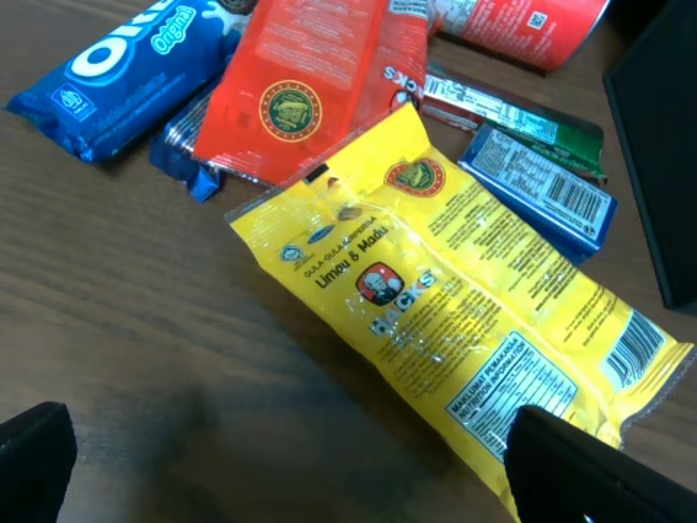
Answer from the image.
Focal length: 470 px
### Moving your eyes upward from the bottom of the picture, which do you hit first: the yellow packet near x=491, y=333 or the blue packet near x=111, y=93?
The yellow packet.

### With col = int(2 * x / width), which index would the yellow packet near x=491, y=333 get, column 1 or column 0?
Column 1.

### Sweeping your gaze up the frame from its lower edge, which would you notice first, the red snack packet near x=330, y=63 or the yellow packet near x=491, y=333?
The yellow packet.

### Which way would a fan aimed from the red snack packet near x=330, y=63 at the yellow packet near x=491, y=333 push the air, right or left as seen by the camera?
Right.

